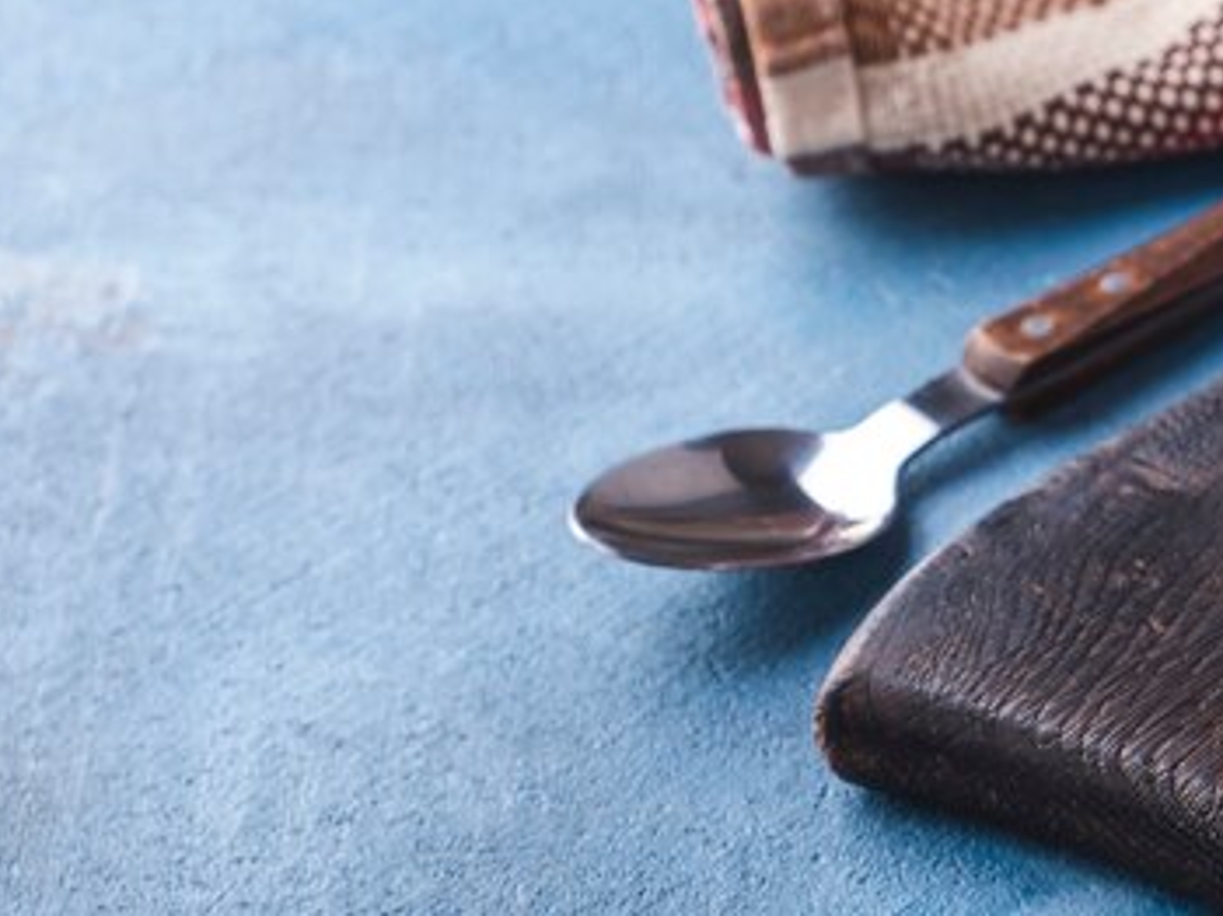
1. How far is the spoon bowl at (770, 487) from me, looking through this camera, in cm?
50.2
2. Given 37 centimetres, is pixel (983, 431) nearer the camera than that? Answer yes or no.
No
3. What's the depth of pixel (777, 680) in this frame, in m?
0.486
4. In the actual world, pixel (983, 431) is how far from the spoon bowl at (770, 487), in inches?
1.3
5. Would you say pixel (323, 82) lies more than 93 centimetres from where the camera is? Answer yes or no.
No
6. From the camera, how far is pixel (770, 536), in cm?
49.5
